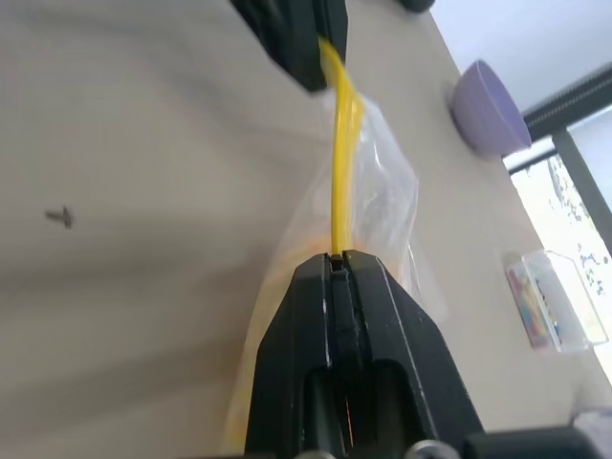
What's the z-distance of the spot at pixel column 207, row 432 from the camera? The spot at pixel column 207, row 432 sits about 134 mm away.
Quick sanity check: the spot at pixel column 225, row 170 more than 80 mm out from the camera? yes
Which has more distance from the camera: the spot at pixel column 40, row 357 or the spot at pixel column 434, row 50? The spot at pixel column 434, row 50.
